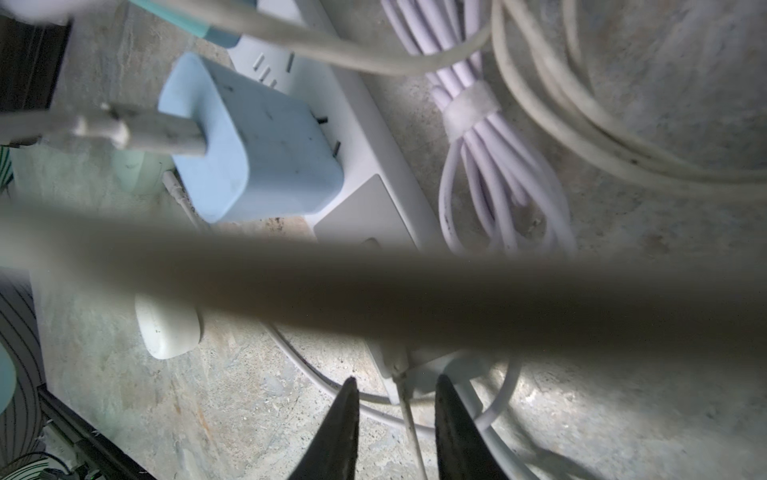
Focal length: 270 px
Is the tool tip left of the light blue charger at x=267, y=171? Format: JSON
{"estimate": false}
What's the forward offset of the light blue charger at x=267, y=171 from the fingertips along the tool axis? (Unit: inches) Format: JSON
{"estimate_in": 0.5}
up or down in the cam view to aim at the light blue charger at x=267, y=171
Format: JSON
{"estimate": "up"}
